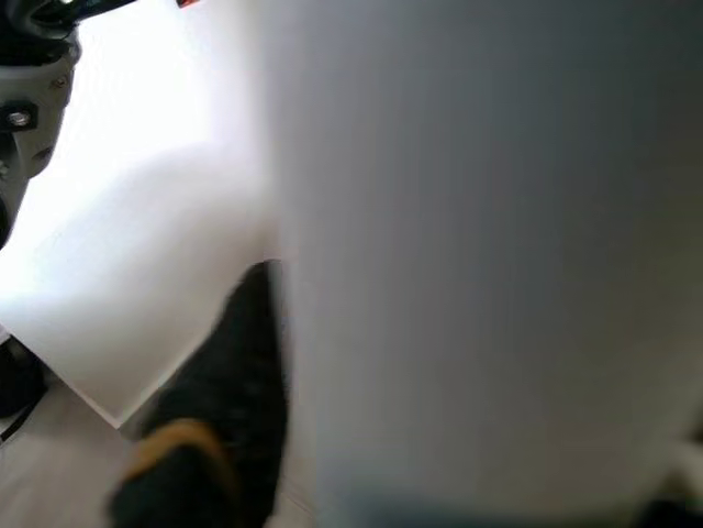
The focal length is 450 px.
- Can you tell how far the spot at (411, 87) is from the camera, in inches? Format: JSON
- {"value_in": 1.5}
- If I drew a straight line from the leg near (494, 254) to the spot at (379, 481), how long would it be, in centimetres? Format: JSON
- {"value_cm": 3.0}
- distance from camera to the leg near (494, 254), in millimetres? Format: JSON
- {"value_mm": 40}
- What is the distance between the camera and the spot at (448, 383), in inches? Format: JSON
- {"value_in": 1.8}
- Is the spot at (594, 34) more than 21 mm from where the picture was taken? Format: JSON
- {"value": true}
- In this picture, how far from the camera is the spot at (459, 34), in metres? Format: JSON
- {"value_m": 0.035}
